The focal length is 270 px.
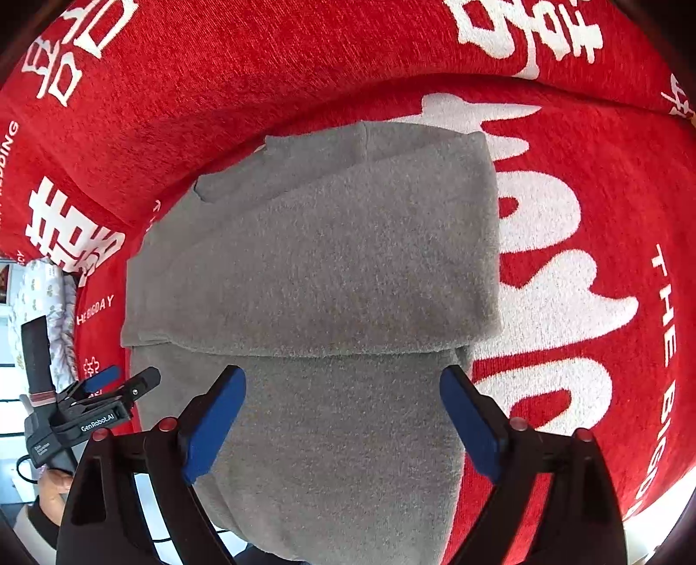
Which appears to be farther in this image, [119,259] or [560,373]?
[119,259]

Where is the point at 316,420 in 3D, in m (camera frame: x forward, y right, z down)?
(0.186, -0.020, 0.094)

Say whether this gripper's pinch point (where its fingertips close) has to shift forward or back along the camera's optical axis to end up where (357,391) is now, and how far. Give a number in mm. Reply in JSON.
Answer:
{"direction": "forward", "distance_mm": 49}

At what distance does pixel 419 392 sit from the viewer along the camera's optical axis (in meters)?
0.162

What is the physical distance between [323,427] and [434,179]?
205mm

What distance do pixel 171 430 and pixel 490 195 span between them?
0.219 metres

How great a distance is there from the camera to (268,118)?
0.773 feet

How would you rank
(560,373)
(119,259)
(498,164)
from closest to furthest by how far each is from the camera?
(560,373) < (498,164) < (119,259)

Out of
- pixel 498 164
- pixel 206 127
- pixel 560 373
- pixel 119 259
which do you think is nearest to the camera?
pixel 560 373

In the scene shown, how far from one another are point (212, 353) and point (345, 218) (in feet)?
0.589

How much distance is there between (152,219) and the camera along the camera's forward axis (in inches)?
14.78

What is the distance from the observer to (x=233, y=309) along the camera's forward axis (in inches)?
9.27

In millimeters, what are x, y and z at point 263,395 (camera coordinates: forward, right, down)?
(207, -67, 84)

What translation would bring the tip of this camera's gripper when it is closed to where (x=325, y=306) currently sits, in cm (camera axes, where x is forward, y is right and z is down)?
(6.9, -1.4, -2.8)

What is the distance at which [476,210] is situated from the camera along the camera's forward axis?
0.533 feet

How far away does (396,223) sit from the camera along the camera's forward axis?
0.613 ft

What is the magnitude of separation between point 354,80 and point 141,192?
0.350 metres

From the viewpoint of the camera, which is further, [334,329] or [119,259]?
[119,259]

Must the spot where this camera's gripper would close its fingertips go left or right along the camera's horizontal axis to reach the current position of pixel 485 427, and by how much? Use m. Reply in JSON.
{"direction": "right", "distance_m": 0.045}

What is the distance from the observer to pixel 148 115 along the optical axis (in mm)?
169

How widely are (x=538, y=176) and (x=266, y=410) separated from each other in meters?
0.293

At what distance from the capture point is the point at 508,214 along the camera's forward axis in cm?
15.9

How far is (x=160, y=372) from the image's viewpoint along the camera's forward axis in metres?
0.273

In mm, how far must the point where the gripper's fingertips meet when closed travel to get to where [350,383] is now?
58

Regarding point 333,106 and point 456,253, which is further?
point 333,106

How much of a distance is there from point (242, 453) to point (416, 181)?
0.913 feet

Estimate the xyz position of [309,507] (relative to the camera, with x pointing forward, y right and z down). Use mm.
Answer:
(175, -29, 182)
